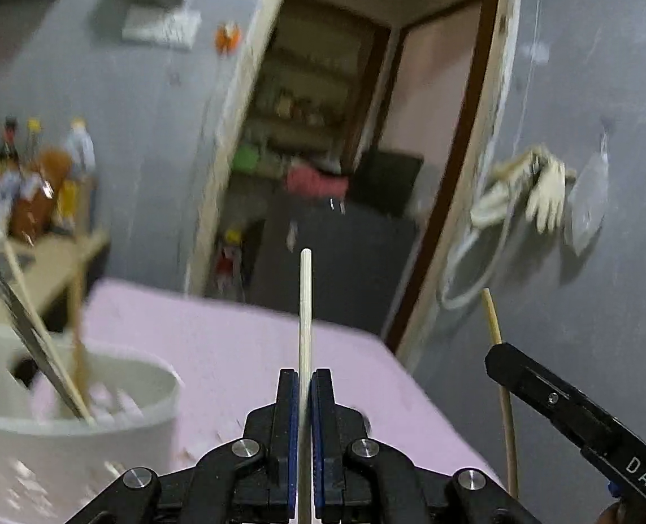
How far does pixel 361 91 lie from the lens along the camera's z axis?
1993mm

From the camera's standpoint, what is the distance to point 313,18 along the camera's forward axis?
5.947ft

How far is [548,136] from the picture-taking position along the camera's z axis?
33.04 inches

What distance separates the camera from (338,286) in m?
1.389

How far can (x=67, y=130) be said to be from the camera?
59.9cm

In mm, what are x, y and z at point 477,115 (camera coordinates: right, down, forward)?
(498, -475, 963)

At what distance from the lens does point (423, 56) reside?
1595mm

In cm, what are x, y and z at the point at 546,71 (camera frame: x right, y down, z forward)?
(73.5, -63.3, 83.0)

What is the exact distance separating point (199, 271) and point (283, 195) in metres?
0.799

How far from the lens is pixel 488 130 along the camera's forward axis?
0.942 metres

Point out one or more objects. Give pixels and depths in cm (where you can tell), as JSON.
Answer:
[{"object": "chopstick", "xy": [305, 306]}, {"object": "white utensil holder", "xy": [33, 453], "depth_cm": 10.0}]

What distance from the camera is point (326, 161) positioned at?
83.21 inches

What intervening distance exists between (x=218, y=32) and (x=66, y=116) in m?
0.399

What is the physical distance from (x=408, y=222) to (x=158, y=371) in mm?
1346

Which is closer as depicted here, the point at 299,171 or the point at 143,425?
the point at 143,425

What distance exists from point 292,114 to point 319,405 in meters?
2.126

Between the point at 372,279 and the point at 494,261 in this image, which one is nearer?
the point at 494,261

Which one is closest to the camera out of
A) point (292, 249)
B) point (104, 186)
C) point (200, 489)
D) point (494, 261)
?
point (200, 489)
